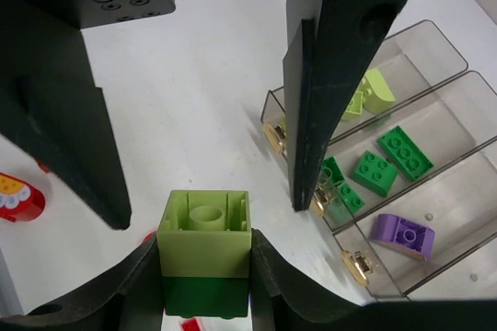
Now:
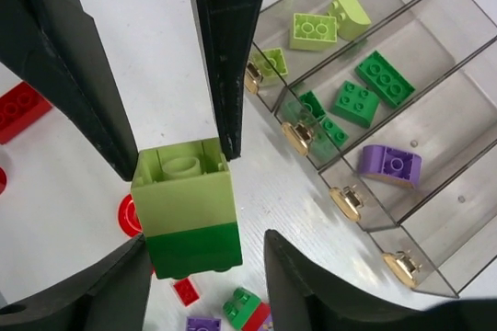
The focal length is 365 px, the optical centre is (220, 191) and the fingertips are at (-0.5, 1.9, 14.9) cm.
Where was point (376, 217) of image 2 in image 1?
[385, 285]
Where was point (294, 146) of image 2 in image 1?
[312, 207]
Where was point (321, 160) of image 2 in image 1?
[336, 222]
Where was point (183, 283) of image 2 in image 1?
[191, 324]
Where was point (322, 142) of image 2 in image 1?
[338, 206]
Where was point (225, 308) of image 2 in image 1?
out of view
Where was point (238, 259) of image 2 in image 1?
[244, 312]
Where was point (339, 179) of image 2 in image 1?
[351, 243]
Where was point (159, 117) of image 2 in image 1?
[189, 164]
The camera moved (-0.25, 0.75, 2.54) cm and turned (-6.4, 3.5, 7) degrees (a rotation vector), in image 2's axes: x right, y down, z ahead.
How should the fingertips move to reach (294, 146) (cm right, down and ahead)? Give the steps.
Same point in image 1: (312, 207)
Lens distortion: small
Without the rotation = (312, 207) rotated by (6.4, -3.5, -7) degrees = (288, 156)
Shift in y = 156 - 146 = 10 px
Pixels from centre = 156 - 191 = -35 px
Depth = (focal length * move down - pixels from centre * move ahead) / shift = (365 * 0.75 - (-35) * 2.54) / 10 = (273.75 - (-88.9)) / 10 = 362.65 / 10 = 36.3 cm
Right of the camera = (x - centre x) * depth / focal length = (294 - 220) * 36.3 / 365 = 7.4 cm
Down from the camera = (y - centre y) * depth / focal length = (146 - 191) * 36.3 / 365 = -4.5 cm
From the fingertips = (right, down, depth) - fingertips = (7.4, -4.5, 36.3) - (-0.5, 1.9, 14.9) = (7.9, -6.4, 21.4) cm
Is that point where the fingertips would close? no
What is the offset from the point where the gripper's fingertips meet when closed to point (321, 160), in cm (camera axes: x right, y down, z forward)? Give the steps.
Same point in image 1: (336, 222)
Lens distortion: small
Without the rotation = (336, 222) rotated by (6.4, -3.5, -7) degrees = (312, 168)
Shift in x = 312 - 321 = -9 px, too small to triangulate
Estimated depth ≈ 36.2 cm
Right of the camera = (x - centre x) * depth / focal length = (321 - 220) * 36.2 / 365 = 10.0 cm
Down from the camera = (y - centre y) * depth / focal length = (160 - 191) * 36.2 / 365 = -3.1 cm
From the fingertips = (right, down, depth) - fingertips = (10.0, -3.1, 36.2) - (-0.5, 1.9, 14.9) = (10.5, -5.0, 21.3) cm
Is that point where the fingertips would close? no
